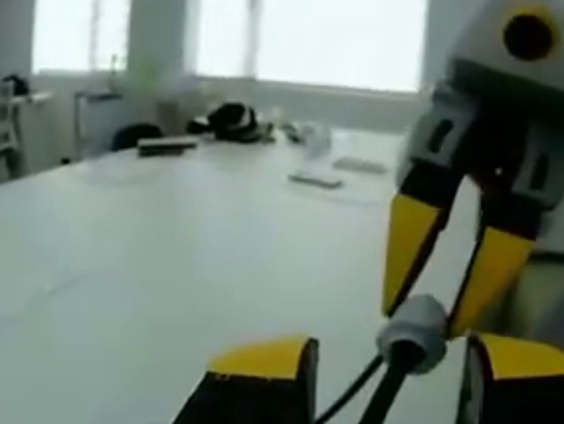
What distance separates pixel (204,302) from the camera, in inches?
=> Approx. 23.5 in.
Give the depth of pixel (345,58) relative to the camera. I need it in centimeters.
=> Approx. 232.7 cm.
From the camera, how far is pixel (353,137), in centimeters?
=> Approx. 178.1 cm.
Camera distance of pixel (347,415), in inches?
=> Approx. 15.6 in.
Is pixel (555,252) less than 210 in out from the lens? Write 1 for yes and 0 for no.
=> 1
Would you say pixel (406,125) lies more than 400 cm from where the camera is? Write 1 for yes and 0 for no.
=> 0
